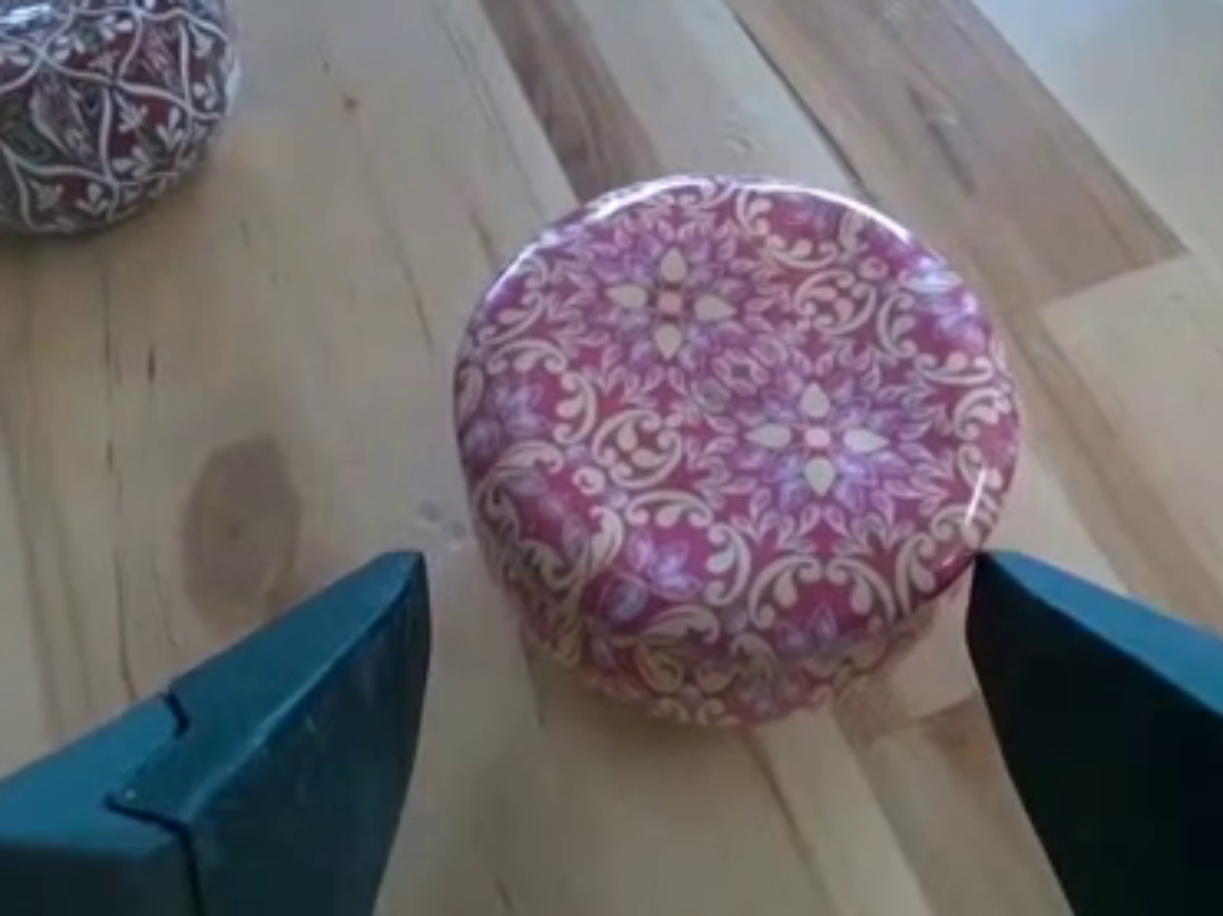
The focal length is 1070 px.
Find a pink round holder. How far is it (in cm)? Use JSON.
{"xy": [742, 391], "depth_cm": 11.4}
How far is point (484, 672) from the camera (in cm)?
14.1
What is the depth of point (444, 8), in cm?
21.1
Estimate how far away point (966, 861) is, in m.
0.128
